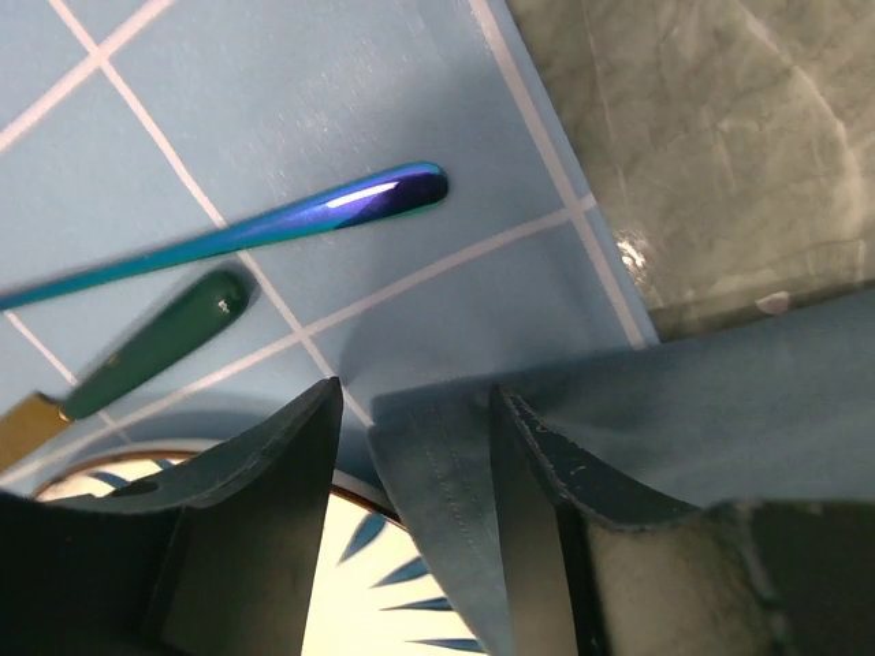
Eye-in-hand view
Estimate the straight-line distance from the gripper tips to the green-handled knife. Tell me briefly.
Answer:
Straight-line range from the fingertips to the green-handled knife: 6.0 cm.
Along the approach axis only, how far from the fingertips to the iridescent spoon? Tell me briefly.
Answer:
Along the tool axis, the iridescent spoon sits beyond the tool tip by 2.4 cm.
